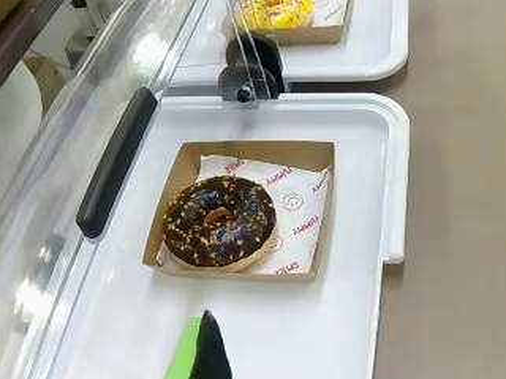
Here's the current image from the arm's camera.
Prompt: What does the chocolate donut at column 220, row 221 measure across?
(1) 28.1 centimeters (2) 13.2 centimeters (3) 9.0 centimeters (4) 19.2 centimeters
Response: (3) 9.0 centimeters

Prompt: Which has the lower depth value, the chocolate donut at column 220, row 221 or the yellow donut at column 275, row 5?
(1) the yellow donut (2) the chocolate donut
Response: (2) the chocolate donut

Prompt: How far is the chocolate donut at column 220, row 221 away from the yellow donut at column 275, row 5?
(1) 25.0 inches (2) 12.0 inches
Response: (2) 12.0 inches

